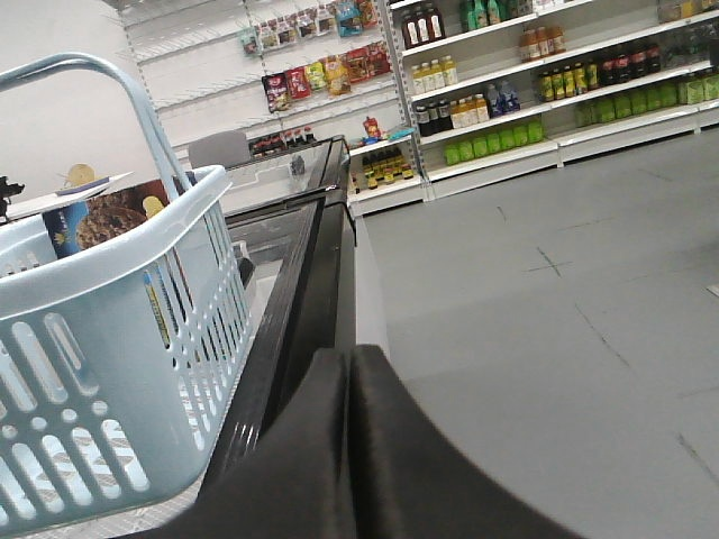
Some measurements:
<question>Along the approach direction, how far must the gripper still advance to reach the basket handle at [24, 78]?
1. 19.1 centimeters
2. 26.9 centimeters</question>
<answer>2</answer>
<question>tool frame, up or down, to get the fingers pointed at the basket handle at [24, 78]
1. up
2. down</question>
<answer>1</answer>
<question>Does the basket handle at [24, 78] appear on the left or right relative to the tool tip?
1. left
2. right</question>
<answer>1</answer>
